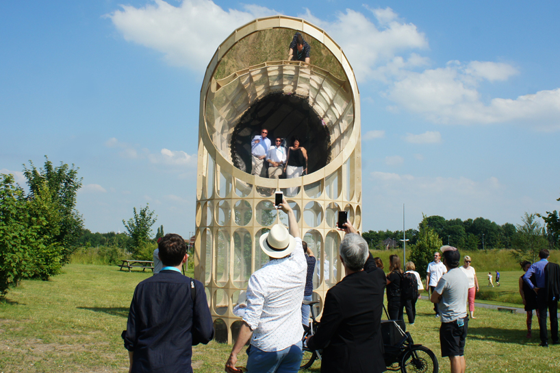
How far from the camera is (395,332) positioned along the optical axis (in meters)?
5.26

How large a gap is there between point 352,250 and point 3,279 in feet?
35.9

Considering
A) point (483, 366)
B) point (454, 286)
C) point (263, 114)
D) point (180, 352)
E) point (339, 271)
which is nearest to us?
point (180, 352)

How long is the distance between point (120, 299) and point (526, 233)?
88.7 ft

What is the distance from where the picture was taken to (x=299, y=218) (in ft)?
26.9

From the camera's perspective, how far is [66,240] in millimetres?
26359

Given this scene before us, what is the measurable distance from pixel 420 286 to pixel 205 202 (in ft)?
17.2

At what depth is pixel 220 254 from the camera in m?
8.59

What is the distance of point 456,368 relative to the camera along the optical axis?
4.65 m

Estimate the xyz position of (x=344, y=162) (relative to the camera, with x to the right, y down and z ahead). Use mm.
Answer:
(1325, -489, 8539)

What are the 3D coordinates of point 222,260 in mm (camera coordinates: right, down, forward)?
(-1210, 1553, 8625)

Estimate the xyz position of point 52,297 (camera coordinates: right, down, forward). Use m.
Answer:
(-7.69, 3.73, 13.93)

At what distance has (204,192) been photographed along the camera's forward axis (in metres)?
8.83

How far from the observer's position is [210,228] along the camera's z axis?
8.55 m

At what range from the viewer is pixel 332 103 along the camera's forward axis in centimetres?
998

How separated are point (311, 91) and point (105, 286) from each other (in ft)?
44.2

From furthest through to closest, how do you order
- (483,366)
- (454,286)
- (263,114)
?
(263,114) → (483,366) → (454,286)

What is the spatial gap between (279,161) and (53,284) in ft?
46.0

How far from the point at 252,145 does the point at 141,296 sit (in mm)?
7497

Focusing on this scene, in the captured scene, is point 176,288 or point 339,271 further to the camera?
point 339,271

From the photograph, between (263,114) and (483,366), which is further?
(263,114)

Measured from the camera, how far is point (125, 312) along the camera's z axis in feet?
37.3

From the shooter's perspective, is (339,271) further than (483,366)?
Yes
